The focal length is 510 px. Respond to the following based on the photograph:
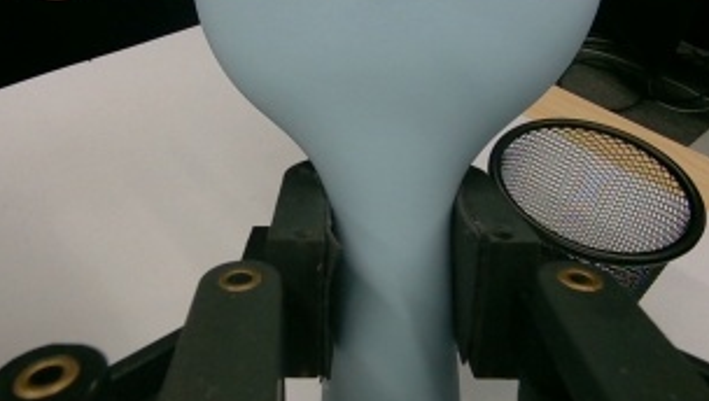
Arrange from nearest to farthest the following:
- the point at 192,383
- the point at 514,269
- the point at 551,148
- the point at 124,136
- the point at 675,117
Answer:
1. the point at 192,383
2. the point at 514,269
3. the point at 551,148
4. the point at 124,136
5. the point at 675,117

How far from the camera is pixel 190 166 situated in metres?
0.367

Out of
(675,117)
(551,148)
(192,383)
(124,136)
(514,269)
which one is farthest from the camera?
(675,117)

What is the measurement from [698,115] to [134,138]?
1.726 m

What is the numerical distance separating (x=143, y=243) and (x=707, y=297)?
1.114 ft

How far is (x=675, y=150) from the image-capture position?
1.429 feet

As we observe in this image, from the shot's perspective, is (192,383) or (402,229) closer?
(192,383)

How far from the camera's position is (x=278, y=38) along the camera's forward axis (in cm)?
7.6

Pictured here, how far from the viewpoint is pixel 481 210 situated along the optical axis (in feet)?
0.272

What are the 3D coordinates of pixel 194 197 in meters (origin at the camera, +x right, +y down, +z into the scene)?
(-0.110, -0.003, 0.346)

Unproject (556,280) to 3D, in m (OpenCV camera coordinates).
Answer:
(0.027, 0.011, 0.071)

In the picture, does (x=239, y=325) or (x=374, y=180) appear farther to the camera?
(x=374, y=180)

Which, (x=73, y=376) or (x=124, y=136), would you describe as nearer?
(x=73, y=376)

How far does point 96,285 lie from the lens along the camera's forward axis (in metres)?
0.292

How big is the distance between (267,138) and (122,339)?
7.20 inches

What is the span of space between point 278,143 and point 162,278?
0.459ft

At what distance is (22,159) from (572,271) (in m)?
0.402

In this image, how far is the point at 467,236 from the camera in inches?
3.15

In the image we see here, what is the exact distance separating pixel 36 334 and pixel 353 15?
27.8 centimetres

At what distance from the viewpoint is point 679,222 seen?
8.63 inches

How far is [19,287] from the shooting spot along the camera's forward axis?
11.33 inches

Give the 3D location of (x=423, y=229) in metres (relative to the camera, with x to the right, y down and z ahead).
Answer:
(0.011, 0.005, 0.086)

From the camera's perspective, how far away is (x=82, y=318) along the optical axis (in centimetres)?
27.7
